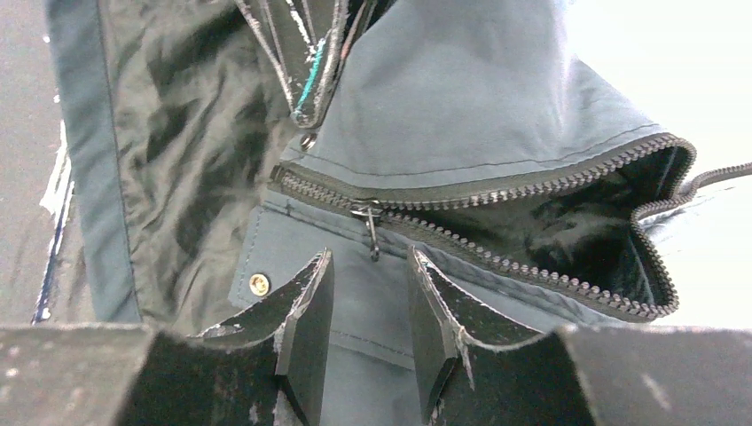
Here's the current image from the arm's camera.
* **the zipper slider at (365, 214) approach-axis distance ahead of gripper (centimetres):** 3
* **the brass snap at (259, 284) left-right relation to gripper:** left
